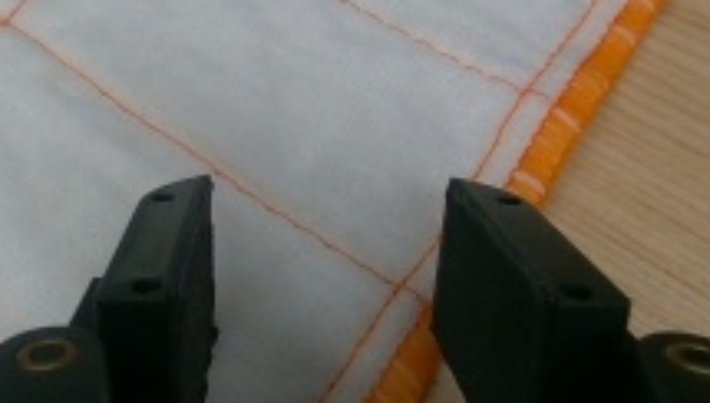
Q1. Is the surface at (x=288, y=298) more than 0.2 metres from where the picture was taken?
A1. No.

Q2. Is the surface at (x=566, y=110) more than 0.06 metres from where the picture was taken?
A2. Yes.

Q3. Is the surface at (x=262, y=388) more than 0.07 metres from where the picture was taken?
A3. Yes.

